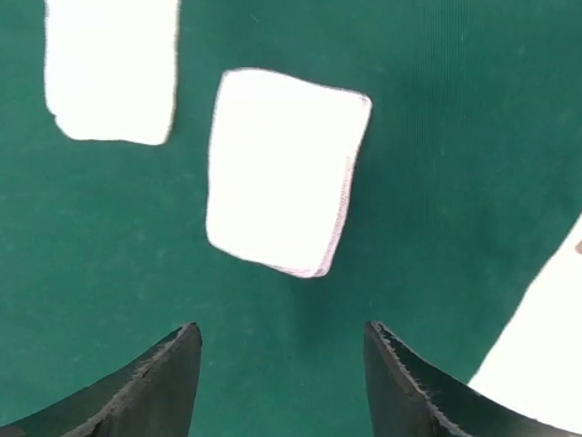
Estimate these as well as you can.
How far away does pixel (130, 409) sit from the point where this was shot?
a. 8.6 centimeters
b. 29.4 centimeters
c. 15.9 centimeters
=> a
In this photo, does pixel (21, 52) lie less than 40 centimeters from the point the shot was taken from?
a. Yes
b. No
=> a
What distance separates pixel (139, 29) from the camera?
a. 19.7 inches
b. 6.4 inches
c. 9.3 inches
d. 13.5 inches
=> b
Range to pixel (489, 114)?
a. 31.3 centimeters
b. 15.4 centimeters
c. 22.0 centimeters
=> b
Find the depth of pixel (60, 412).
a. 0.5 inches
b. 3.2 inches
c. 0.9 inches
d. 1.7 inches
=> b
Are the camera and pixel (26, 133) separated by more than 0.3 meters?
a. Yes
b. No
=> b
